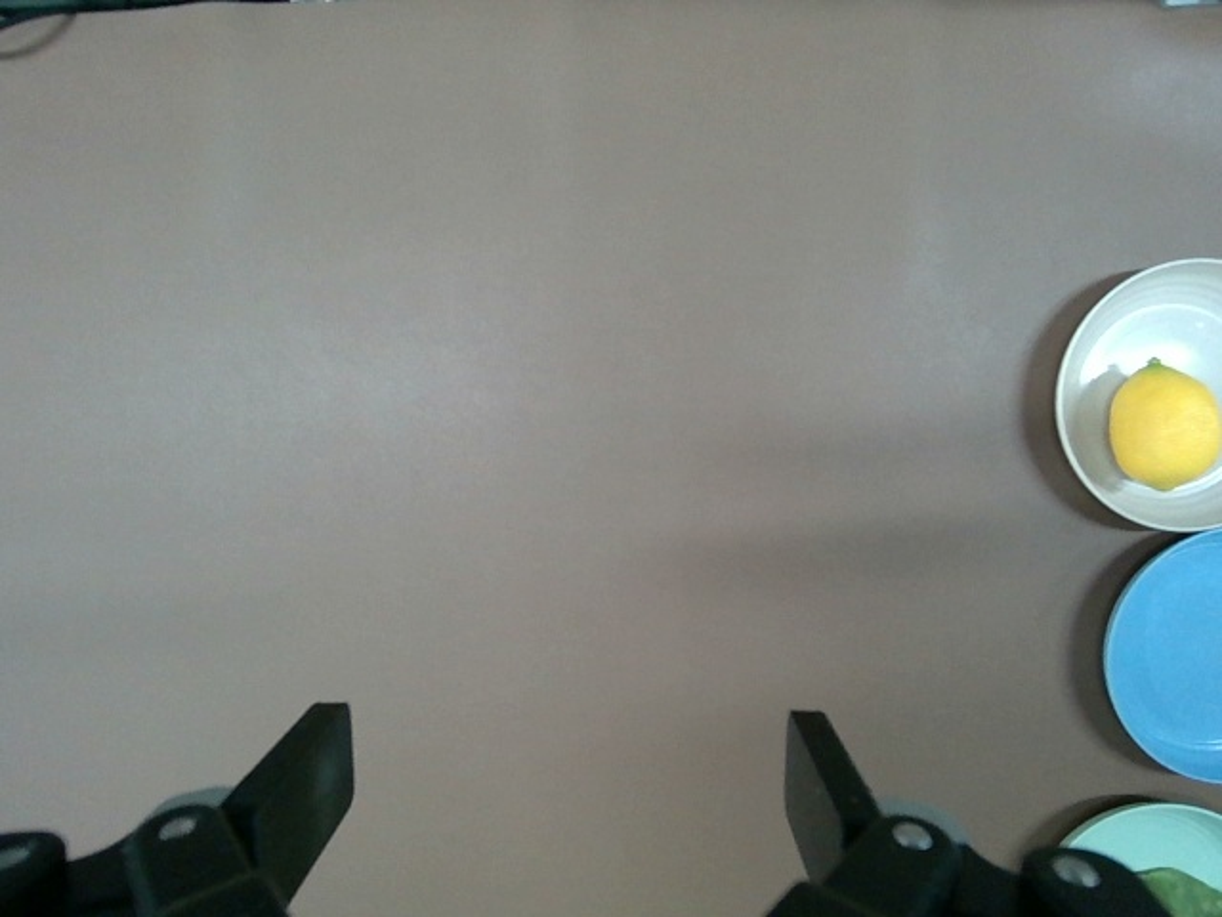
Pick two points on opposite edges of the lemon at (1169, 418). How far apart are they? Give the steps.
Actual span ≈ 7.7 cm
Edges: (1139, 480), (1190, 377)
Span in pixels = √((1190 − 1139)² + (480 − 377)²) = 115 px
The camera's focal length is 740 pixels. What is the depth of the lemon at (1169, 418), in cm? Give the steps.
Distance = focal length × actual span / span in pixels = 740 × 7.7 / 115 = 49.5 cm
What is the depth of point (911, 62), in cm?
53.8
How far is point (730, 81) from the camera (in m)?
0.54
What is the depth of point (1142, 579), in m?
0.56
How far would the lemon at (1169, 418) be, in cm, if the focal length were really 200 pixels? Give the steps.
Distance = focal length × actual span / span in pixels = 200 × 7.7 / 115 = 13.4 cm
